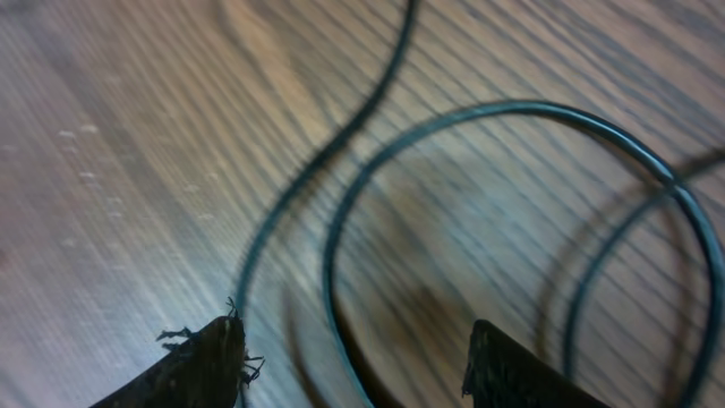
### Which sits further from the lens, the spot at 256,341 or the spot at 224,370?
spot at 256,341

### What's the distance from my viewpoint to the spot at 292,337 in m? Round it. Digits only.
0.14

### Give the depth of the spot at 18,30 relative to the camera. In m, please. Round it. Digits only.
0.16

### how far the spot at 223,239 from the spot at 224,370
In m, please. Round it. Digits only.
0.07

